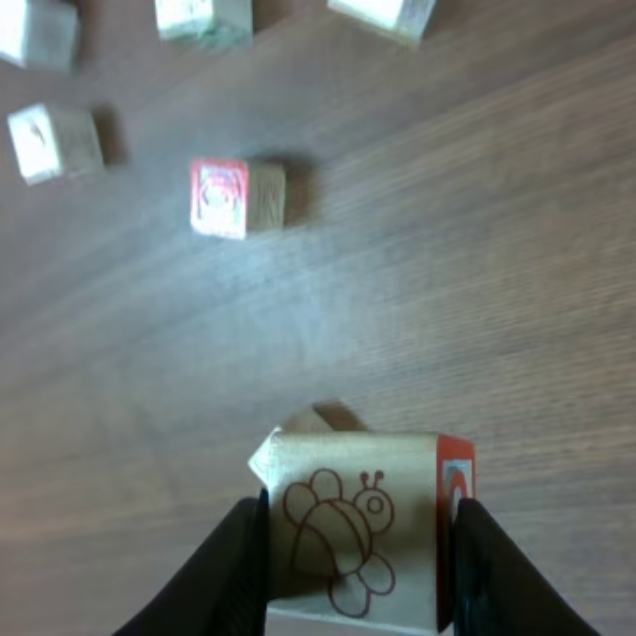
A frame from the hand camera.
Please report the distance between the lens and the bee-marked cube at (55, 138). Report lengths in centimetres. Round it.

28cm

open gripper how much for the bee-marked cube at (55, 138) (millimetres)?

40mm

